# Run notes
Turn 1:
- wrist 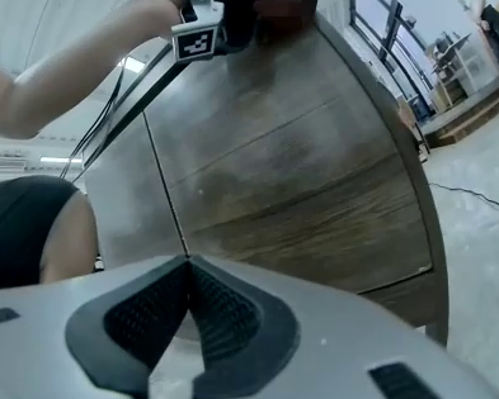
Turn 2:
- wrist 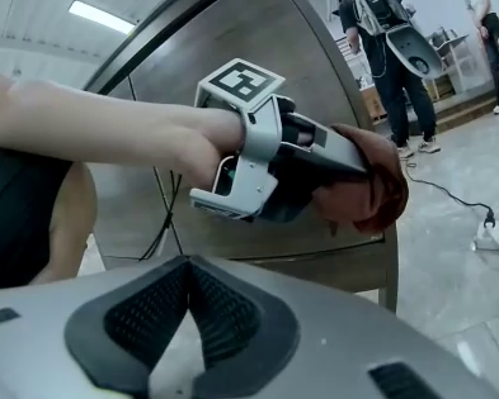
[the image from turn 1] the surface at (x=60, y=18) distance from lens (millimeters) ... 824
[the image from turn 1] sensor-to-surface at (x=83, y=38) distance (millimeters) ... 109
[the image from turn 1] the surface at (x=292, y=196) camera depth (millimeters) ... 274
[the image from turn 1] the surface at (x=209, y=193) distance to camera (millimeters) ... 327
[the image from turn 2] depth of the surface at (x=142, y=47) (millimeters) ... 290
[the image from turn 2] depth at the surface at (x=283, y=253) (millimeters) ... 329
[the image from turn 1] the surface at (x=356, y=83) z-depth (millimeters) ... 217
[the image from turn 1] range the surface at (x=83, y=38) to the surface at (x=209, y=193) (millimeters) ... 291
